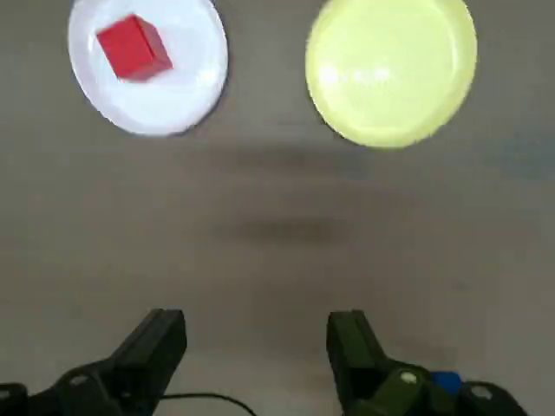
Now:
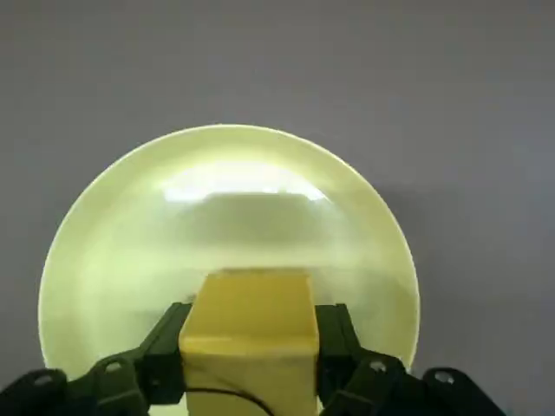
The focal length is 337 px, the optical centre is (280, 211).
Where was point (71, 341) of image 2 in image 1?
[315, 74]
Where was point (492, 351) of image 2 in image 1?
[506, 94]
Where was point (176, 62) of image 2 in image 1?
out of view
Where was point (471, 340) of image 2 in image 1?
[496, 88]
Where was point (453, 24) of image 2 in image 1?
out of view
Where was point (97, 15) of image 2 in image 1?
out of view
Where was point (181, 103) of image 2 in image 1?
out of view
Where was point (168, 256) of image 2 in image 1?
[358, 36]
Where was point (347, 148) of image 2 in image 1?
out of view
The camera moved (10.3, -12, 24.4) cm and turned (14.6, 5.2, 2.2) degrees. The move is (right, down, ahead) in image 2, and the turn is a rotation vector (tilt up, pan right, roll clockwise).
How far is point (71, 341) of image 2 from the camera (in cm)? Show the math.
Same point in image 1: (315, 74)
Lens distortion: small
With the camera's turn undone = (315, 74) rotated by (-14.6, -5.2, -2.2) degrees = (280, 166)
Disparity in x = 280 - 71 = 209 px
Pixels from centre = 280 - 280 = 0 px
Depth = (focal length * move right - pixels from centre * move ahead) / disparity = (337 * 10.3 - 0 * 24.4) / 209 = (3471.1 - 0) / 209 = 3471.1 / 209 = 16.6 cm
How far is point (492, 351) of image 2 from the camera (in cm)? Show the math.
Same point in image 1: (506, 94)
Lens distortion: small
With the camera's turn undone = (506, 94) rotated by (-14.6, -5.2, -2.2) degrees = (451, 181)
Disparity in y = 181 - 351 = -170 px
Pixels from centre = 181 - 211 = -30 px
Depth = (focal length * move down - pixels from centre * move ahead) / disparity = (337 * (-12) - (-30) * 24.4) / (-170) = (-4044 - (-732)) / (-170) = -3312 / (-170) = 19.5 cm
